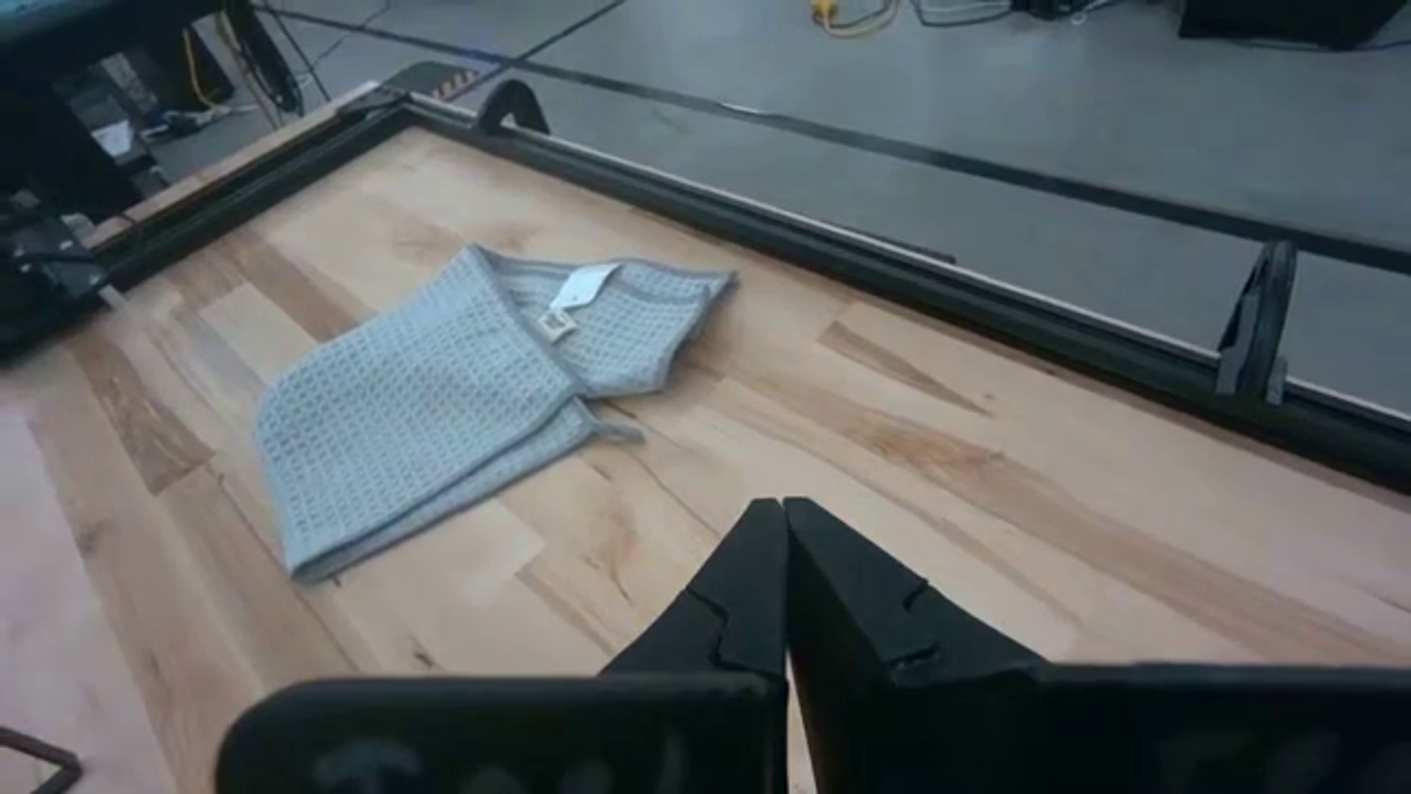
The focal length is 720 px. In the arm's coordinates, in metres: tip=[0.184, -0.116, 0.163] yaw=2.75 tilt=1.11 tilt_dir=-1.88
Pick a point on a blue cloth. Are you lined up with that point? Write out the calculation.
Blue cloth: pixel (477, 398)
Where the gripper would land if it went straight down: below the image
Gap right in the image ≈ -0.174 m
Gap up in the image ≈ 0.218 m
Image right, in the arm's axes = (cos(yaw), sin(yaw)) = (cos(2.75), sin(2.75)) = (-0.924, 0.382)
Image up, in the arm's axes = (-sin(yaw), cos(yaw)) = (-0.382, -0.924)
Move = gap right * image right + gap up * image up = -0.174 * (-0.924, 0.382) + 0.218 * (-0.382, -0.924) = (0.077, -0.268) m
Goal = tip + move = (0.184, -0.116) + (0.077, -0.268) = (0.261, -0.384) m
Distance to move = sqrt(0.077^2 + (-0.268)^2) = 0.279 m
Lined up (within 0.02 m)? 0.279 >= 0.02, so no
